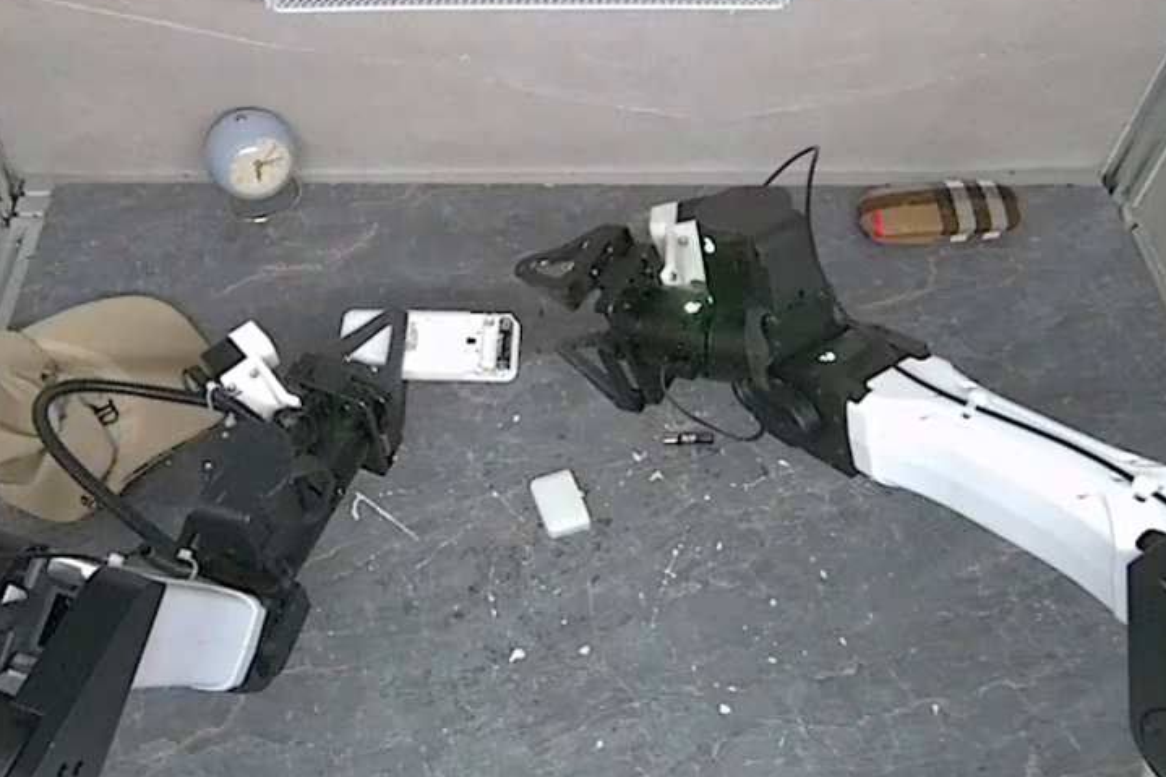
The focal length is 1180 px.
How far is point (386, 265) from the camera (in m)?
1.17
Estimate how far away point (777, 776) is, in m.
0.85
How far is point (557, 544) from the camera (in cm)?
97.0
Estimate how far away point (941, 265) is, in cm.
116.3
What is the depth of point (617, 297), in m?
0.76
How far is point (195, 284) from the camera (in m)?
1.14
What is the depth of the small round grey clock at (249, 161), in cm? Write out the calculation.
Physical span ≈ 12.3 cm
Endpoints: (249, 101), (249, 221)
Span in pixels = 221 - 101 = 120 px
Depth = focal length * physical span / span in pixels = 1180 * 12.3 / 120 = 121.0 cm
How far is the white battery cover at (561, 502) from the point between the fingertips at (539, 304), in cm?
21.3
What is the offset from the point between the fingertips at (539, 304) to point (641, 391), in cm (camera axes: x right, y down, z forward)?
6.9, 5.9, -5.1
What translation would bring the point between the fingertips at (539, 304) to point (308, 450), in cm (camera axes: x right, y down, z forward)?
-15.5, 9.6, -7.7
